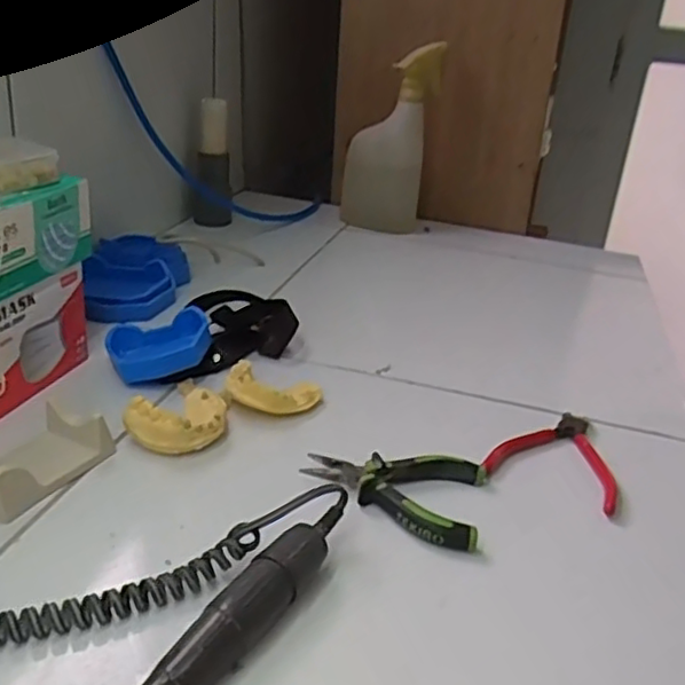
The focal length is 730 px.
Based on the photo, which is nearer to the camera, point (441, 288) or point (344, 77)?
point (441, 288)

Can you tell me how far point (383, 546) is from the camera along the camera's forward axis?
415 mm

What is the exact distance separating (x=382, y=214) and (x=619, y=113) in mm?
883

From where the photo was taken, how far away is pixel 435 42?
2.836 ft

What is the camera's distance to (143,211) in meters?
0.892

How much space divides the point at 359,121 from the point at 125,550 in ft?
2.387

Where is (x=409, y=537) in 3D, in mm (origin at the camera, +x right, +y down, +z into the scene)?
(39, 113, 421)

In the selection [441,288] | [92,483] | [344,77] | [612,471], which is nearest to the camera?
[92,483]

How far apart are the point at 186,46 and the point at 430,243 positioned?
37.9 centimetres

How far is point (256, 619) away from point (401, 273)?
22.84 inches

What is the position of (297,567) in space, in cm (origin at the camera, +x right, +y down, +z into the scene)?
(-2.3, 11.3, 36.4)

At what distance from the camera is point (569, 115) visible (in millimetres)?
1524

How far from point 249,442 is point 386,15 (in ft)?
2.091

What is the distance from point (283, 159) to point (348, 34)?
0.639 feet

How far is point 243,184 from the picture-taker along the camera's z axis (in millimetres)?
1061

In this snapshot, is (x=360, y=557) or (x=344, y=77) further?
(x=344, y=77)

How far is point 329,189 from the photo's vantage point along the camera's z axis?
3.401 ft

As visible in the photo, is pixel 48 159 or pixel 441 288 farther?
pixel 441 288

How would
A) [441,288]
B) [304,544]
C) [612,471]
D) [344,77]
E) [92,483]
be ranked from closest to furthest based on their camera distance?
[304,544]
[92,483]
[612,471]
[441,288]
[344,77]

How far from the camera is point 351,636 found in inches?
14.09

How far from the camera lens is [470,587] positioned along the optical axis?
39.4 centimetres

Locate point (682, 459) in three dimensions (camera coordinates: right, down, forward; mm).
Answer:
(247, 85, 527)

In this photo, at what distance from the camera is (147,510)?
0.428 m
